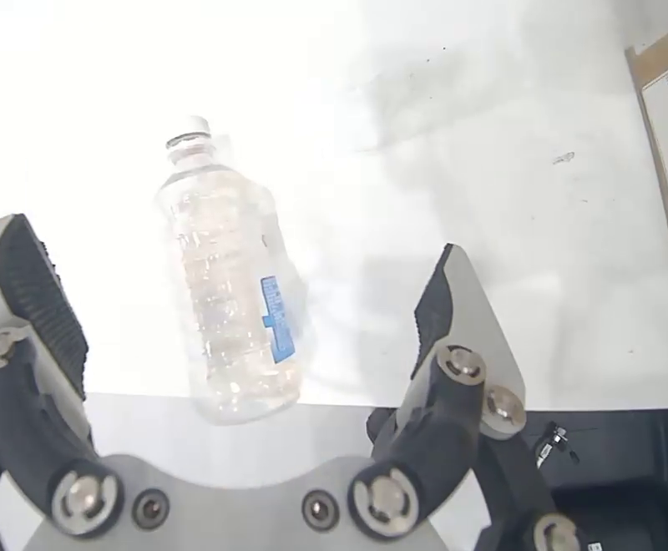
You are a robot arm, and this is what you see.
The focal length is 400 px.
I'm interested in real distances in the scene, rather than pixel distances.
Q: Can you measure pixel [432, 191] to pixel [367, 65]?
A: 9.4 cm
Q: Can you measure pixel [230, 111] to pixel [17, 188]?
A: 19.1 cm
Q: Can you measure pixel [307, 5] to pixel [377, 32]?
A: 5.3 cm
